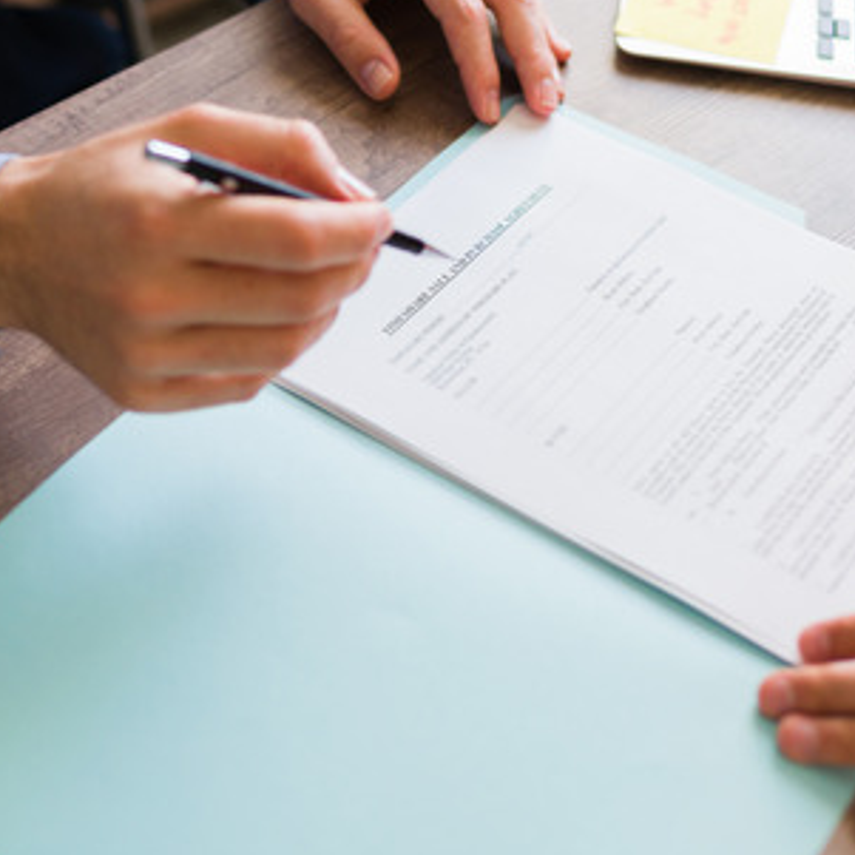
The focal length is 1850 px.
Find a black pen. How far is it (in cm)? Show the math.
Pixel: (257, 186)
Opposite edges: (146, 146), (447, 254)
Apparent size = sqrt((447 - 146)^2 + (254 - 146)^2) = 320 px
Actual size: about 11.5 cm
Distance from the camera = focal length * actual size / apparent size = 1850 * 11.5 / 320 = 66.5 cm
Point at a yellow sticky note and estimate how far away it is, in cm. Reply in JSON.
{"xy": [705, 9], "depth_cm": 93.8}
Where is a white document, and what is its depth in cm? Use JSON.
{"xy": [697, 384], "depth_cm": 75.9}
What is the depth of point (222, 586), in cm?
68.3
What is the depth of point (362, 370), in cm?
75.6
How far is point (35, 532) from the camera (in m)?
0.695
